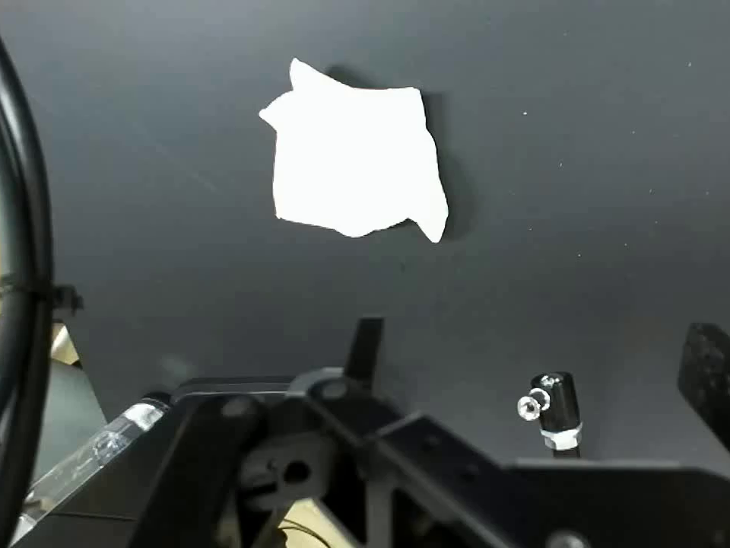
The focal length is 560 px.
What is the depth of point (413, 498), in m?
0.088
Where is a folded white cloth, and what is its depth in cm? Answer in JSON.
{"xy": [357, 160], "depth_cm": 59.0}
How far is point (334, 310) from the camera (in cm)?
67.5
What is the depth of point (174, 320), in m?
0.747
